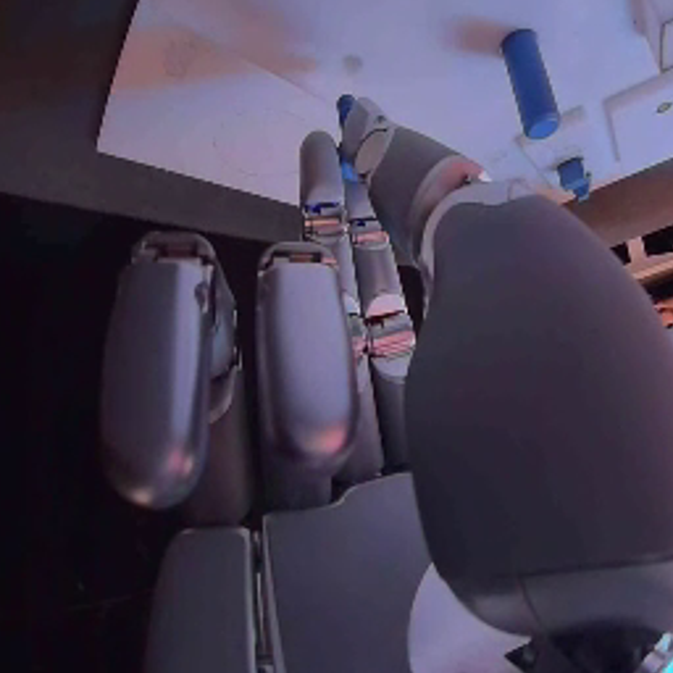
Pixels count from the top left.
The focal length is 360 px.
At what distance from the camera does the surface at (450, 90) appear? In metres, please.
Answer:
0.157 m.
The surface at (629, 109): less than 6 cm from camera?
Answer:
No.
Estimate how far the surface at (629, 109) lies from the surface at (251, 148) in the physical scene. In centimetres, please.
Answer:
24.9 cm.
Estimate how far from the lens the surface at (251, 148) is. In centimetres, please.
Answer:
20.4 cm.
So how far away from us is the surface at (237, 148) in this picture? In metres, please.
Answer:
0.202 m.
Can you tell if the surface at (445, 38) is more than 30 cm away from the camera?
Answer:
No.
